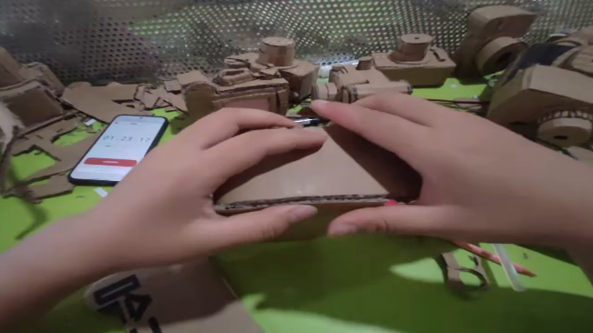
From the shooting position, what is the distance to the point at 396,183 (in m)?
0.153

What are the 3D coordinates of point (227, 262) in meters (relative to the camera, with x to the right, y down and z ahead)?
(-0.064, 0.118, 0.251)

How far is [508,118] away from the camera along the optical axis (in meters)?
0.425

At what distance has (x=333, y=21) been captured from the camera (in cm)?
73.6

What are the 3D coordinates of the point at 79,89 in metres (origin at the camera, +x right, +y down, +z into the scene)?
(-0.370, -0.176, 0.459)

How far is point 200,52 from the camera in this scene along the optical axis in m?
0.581

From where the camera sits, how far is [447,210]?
0.134 meters

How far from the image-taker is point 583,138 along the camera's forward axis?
1.277 ft

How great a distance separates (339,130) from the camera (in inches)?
6.33

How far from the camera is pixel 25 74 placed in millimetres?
387

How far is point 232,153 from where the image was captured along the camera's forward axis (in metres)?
0.126

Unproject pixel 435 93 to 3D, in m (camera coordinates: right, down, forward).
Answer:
(0.234, -0.164, 0.536)
